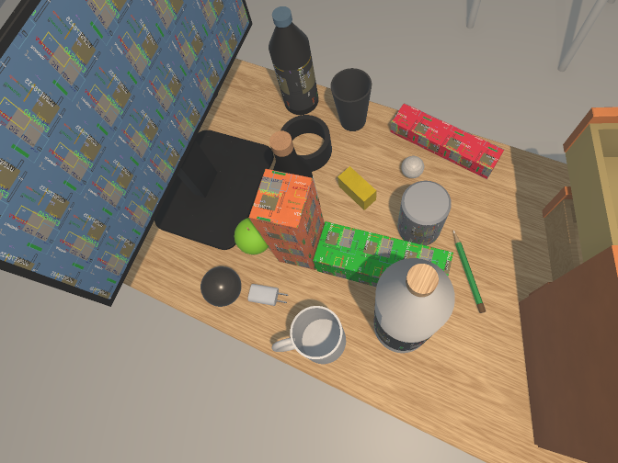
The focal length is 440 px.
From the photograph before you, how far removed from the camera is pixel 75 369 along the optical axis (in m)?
1.45

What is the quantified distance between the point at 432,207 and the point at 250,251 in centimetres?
30.5

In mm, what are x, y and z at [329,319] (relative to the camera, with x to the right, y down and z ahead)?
(34, 142, 720)

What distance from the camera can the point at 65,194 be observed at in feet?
1.64

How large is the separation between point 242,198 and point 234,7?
1.040 ft

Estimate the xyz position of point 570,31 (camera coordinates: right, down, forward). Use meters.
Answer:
(0.989, -0.755, 1.658)

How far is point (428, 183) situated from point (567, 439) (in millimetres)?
379

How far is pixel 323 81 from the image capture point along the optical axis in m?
1.72

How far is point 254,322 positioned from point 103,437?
949 millimetres

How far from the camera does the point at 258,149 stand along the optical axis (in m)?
0.85

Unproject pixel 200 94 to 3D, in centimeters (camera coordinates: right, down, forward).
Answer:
(-16.8, -21.4, 69.6)

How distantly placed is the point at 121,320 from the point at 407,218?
1.17m

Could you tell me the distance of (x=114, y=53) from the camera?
50.7 cm

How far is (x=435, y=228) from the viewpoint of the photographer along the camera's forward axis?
67.6 cm

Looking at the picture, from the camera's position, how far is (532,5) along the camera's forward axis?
67.73 inches

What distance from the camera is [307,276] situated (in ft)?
2.51

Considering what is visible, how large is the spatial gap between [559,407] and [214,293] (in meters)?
0.51

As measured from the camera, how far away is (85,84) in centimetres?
48.2
